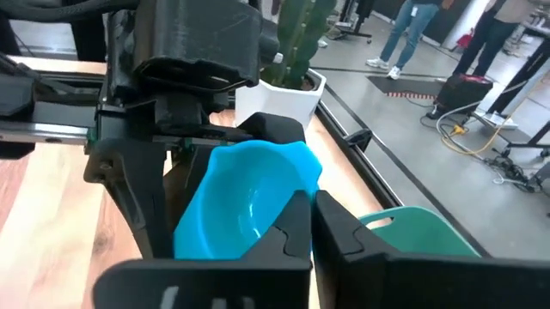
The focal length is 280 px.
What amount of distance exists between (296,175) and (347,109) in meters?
2.629

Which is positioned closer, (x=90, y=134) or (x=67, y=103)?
(x=90, y=134)

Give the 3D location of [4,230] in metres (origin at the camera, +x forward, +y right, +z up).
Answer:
(0.298, -0.296, -0.080)

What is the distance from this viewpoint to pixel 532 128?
2.859 meters

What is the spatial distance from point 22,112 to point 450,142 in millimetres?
2976

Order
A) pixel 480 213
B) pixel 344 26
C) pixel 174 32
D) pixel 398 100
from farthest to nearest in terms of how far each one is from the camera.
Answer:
pixel 344 26
pixel 398 100
pixel 480 213
pixel 174 32

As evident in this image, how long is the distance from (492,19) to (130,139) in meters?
3.795

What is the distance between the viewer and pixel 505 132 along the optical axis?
2806 mm

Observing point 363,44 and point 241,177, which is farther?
point 363,44

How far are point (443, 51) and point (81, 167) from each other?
5599mm

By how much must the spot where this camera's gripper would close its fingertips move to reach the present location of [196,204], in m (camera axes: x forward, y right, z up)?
(0.011, -0.046, -0.002)

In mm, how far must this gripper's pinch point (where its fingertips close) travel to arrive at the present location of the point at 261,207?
23

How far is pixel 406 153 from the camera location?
2258mm

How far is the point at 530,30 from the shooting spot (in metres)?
2.921

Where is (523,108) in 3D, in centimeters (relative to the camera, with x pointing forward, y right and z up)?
(309.8, 277.0, 53.9)

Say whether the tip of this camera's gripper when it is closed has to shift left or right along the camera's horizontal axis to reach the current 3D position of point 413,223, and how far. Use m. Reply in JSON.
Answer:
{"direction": "right", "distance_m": 0.162}

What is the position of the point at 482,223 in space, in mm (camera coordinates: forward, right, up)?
(1807, 1343, -443)

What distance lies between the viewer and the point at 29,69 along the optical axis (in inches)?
17.87

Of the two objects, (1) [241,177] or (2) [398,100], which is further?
(2) [398,100]

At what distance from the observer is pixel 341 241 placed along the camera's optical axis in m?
0.066

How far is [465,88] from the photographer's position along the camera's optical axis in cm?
275.0

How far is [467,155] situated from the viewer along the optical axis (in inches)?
96.10

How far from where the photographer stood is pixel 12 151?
135 mm

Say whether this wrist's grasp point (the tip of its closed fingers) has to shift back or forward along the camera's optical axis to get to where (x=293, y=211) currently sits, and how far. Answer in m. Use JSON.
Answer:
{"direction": "back", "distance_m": 0.024}

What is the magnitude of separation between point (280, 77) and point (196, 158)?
0.966 ft

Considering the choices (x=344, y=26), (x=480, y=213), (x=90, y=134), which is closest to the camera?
(x=90, y=134)

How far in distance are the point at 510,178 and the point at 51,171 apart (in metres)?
2.945
